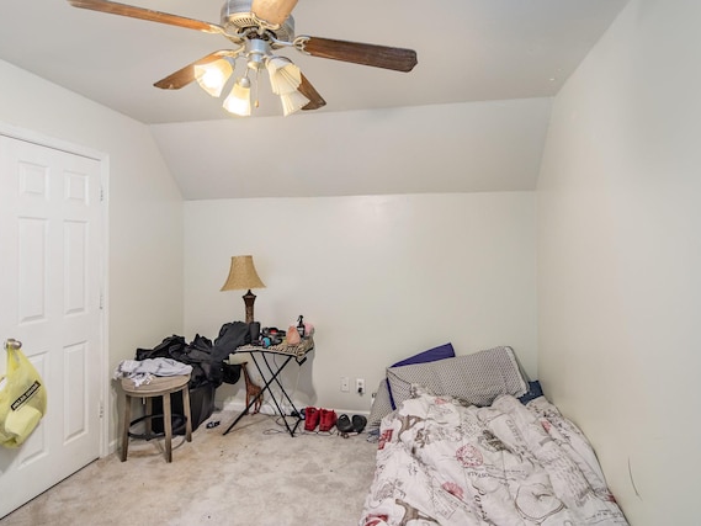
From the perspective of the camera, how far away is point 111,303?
2.70 metres

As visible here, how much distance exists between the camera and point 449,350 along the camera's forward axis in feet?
10.1

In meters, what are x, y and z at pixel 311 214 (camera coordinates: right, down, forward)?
(-0.34, -0.42, 3.37)

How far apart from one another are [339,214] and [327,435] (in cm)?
177

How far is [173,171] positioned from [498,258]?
2829 mm

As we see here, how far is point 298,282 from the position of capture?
338cm

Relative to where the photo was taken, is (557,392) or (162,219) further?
(162,219)

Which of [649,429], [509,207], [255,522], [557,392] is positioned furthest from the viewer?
[509,207]

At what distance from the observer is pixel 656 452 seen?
1.44 m

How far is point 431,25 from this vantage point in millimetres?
1681

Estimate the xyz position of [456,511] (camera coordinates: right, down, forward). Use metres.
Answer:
(0.45, 1.07, 1.66)

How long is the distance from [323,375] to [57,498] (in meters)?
1.87

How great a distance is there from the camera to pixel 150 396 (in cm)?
249

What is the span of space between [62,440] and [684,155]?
3341 mm

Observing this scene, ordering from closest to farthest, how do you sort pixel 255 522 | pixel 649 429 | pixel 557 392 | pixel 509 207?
1. pixel 649 429
2. pixel 255 522
3. pixel 557 392
4. pixel 509 207

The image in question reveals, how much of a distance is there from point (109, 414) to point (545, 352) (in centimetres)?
311

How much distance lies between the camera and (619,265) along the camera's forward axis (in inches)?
66.6

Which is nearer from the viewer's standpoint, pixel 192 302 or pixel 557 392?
pixel 557 392

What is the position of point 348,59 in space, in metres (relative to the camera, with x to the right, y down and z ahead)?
(-0.01, -0.71, 1.35)

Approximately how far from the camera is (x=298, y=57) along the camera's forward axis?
6.40 ft

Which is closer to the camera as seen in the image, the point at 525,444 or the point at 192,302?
the point at 525,444

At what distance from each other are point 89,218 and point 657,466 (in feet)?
10.5

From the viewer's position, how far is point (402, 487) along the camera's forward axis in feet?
5.91
